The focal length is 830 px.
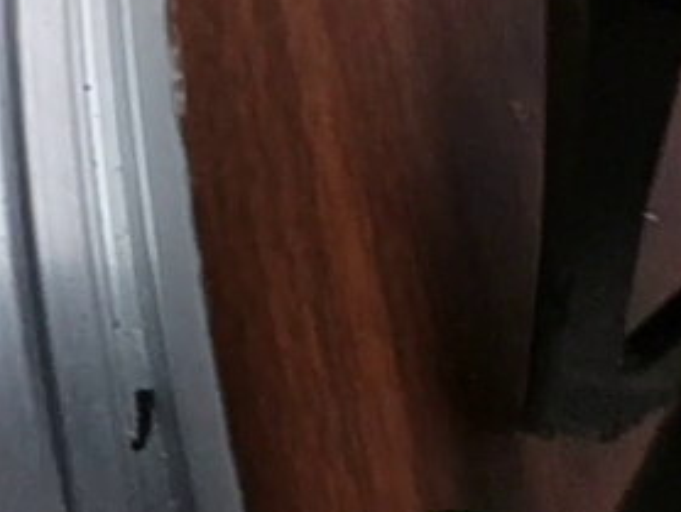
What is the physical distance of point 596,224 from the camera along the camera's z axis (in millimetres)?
89

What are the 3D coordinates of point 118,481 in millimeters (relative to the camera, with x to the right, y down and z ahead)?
(-26, 26, 91)

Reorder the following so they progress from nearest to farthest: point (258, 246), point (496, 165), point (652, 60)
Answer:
point (652, 60) → point (258, 246) → point (496, 165)

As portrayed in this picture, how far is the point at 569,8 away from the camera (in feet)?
0.250

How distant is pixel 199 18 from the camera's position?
0.339 ft

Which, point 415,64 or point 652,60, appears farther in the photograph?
point 415,64

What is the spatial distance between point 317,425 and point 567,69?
5.4cm

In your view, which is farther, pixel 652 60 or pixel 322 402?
pixel 322 402

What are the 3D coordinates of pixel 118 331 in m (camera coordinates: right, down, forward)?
(-0.026, 0.009, 0.094)

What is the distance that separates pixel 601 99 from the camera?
0.260 ft

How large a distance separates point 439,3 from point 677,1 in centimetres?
5.6

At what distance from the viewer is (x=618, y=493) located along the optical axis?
0.130 meters

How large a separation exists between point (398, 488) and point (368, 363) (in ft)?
0.058

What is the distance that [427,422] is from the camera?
4.43 inches

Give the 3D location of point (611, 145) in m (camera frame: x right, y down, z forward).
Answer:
(0.028, -0.012, 0.083)

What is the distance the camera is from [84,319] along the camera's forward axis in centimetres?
9.2

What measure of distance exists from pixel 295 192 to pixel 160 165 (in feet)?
0.060

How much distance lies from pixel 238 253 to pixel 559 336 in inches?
1.62

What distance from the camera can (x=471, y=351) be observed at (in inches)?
4.63

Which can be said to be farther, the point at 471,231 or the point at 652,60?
the point at 471,231

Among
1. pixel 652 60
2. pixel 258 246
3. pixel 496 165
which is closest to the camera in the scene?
pixel 652 60

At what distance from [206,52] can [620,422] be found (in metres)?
0.077

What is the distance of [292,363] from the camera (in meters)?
0.104
